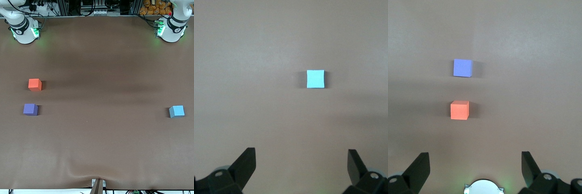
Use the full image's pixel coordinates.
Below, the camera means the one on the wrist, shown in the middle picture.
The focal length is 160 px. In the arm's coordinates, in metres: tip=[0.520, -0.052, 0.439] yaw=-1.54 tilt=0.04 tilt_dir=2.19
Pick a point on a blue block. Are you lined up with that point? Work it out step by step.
Blue block: pixel (315, 79)
Going straight down, the gripper lands at: (312, 102)
Error right in the picture ≈ 0.012 m
Error up in the picture ≈ 0.087 m
Picture right, in the arm's axes = (cos(yaw), sin(yaw)) = (cos(-1.54), sin(-1.54)) = (0.031, -1.000)
Picture up, in the arm's axes = (-sin(yaw), cos(yaw)) = (1.000, 0.031)
Move = error right · picture right + error up · picture up = 0.012 · (0.031, -1.000) + 0.087 · (1.000, 0.031) = (0.087, -0.009) m
Goal = tip + move = (0.520, -0.052) + (0.087, -0.009) = (0.607, -0.061) m
Length of the move = √(0.087² + (-0.009)²) = 0.087 m
Lined up (within 0.02 m)? 0.087 ≥ 0.02, so no
